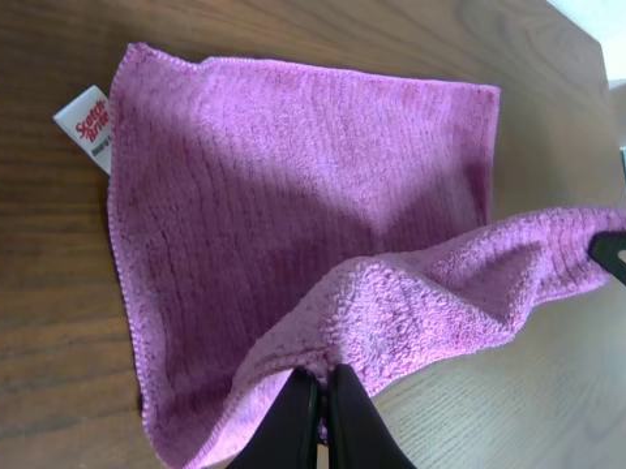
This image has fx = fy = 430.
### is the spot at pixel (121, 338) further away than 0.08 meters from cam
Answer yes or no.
Yes.

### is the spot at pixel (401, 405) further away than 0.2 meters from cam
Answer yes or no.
Yes.

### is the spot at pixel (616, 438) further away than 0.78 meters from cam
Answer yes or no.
No.

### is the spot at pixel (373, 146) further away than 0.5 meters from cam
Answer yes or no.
No.

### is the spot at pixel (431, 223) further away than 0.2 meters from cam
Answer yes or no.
Yes.

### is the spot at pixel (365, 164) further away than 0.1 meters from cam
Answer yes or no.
Yes.

